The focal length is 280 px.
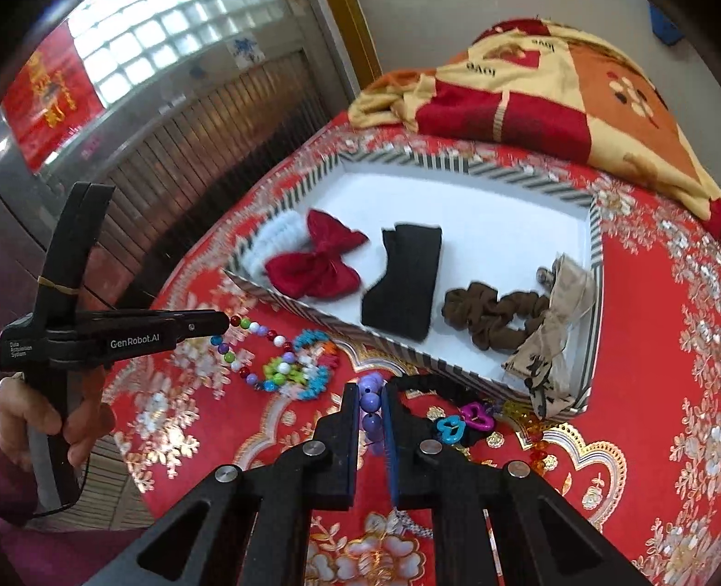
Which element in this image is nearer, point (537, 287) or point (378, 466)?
point (378, 466)

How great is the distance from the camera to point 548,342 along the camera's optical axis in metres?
0.139

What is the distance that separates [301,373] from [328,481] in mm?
154

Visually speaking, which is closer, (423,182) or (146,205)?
(423,182)

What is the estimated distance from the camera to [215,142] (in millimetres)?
461

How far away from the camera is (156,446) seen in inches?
8.40

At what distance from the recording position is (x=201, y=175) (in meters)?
0.467

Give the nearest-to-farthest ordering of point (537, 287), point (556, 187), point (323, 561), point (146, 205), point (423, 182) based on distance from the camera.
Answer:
1. point (323, 561)
2. point (537, 287)
3. point (556, 187)
4. point (423, 182)
5. point (146, 205)

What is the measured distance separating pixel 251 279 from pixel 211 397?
123mm

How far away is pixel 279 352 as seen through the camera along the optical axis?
0.239 m

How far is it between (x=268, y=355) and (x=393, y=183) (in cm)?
24.8

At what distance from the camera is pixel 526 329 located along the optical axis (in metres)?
0.169

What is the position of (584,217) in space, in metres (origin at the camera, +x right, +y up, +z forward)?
(0.238, 0.088, 0.227)

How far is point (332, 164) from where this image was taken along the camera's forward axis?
363 mm

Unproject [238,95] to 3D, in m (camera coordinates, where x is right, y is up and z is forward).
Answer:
(-0.256, 0.423, 0.453)

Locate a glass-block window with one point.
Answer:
[144, 44]

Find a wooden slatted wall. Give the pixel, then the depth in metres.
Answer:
(209, 127), 0.435 metres

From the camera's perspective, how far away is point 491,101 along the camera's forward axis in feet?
1.128

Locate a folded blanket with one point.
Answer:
(568,84)

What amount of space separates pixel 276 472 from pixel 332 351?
0.516 feet
